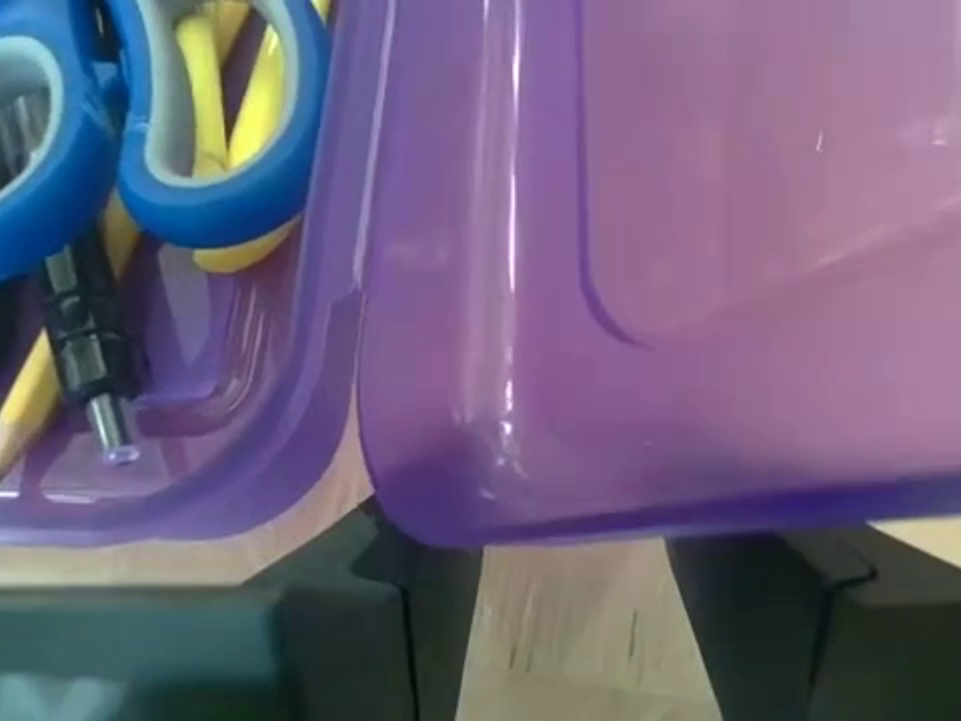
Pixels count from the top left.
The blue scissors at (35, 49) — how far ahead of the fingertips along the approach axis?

0.044 metres

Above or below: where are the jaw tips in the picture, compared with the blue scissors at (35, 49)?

below

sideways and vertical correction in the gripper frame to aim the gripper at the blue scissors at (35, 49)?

0.105 metres to the left; 0.068 metres up

